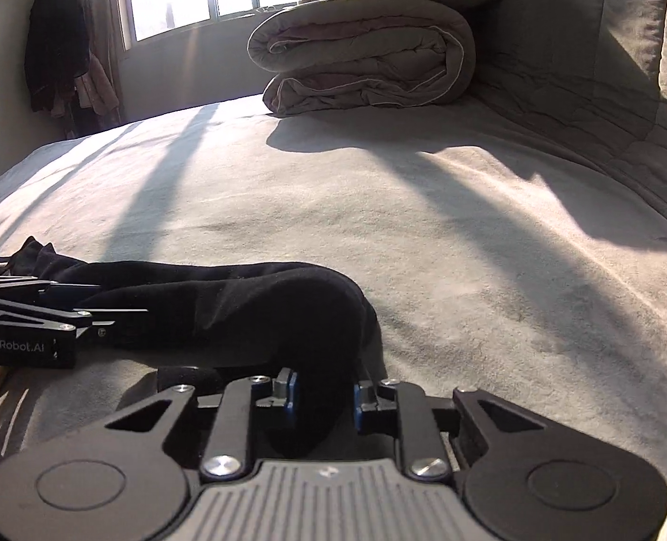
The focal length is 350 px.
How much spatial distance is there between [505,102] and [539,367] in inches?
23.72

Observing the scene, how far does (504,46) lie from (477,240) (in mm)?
641

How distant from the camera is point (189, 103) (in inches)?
82.01

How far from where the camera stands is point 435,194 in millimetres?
299

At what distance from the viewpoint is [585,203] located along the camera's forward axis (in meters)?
0.247

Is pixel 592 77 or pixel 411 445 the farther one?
pixel 592 77

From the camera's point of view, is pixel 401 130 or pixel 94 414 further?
pixel 401 130

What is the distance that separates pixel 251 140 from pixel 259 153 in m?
0.095

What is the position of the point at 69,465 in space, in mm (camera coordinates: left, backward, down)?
(49, -44, 36)

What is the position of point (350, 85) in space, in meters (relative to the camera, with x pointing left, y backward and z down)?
(-0.038, -0.687, -0.398)

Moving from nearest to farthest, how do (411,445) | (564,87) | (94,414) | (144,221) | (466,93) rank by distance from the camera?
(411,445), (94,414), (144,221), (564,87), (466,93)

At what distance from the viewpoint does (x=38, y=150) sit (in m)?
1.245

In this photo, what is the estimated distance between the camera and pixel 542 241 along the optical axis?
220 mm

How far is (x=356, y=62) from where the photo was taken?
26.85 inches

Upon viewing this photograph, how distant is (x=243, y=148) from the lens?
0.521 m

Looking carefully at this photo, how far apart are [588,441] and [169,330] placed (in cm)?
17.7

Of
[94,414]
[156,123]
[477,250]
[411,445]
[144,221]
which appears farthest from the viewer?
[156,123]

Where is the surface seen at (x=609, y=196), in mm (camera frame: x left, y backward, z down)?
(-254, -247, -70)

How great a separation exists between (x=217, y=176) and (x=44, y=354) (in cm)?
31.5

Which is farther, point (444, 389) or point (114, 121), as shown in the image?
point (114, 121)

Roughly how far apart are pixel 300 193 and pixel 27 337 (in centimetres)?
26.4

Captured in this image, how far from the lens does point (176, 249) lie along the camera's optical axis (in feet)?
0.912

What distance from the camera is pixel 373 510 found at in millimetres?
45
